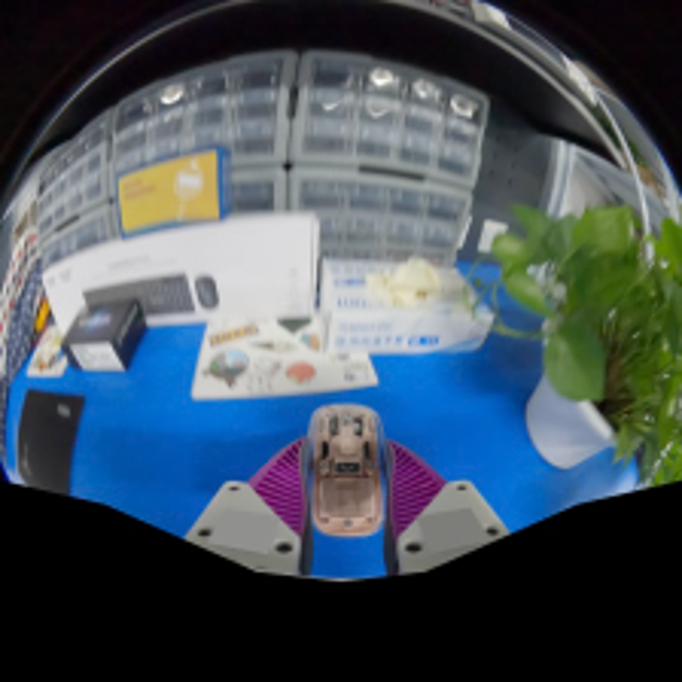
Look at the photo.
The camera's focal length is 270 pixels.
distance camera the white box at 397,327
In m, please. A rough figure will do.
Approx. 0.31 m.
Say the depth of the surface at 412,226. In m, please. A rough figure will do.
Approx. 0.38 m.
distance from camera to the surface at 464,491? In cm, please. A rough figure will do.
Approx. 9 cm.
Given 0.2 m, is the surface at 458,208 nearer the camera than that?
Nope.
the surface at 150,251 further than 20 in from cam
Nope.
